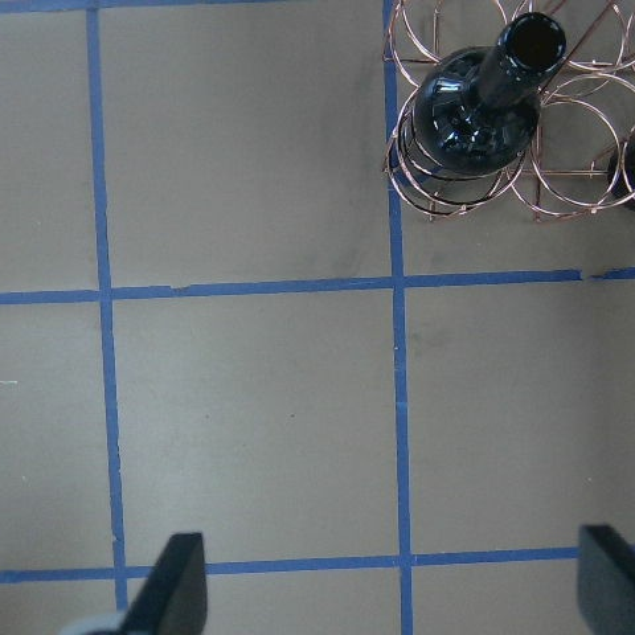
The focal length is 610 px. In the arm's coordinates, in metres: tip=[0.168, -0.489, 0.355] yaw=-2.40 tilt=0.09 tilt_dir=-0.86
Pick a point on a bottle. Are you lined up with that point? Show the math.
Bottle: pixel (475, 111)
Going straight down, the gripper lands at: (356, 386)
Error right in the picture ≈ 0.061 m
Error up in the picture ≈ 0.165 m
Picture right, in the arm's axes = (cos(yaw), sin(yaw)) = (cos(-2.40), sin(-2.40)) = (-0.737, -0.675)
Picture up, in the arm's axes = (-sin(yaw), cos(yaw)) = (0.675, -0.737)
Move = error right * picture right + error up * picture up = 0.061 * (-0.737, -0.675) + 0.165 * (0.675, -0.737) = (0.066, -0.163) m
Target = tip + move = (0.168, -0.489) + (0.066, -0.163) = (0.234, -0.652) m
Length of the move = sqrt(0.066^2 + (-0.163)^2) = 0.176 m
Lined up (within 0.02 m)? 0.176 >= 0.02, so no
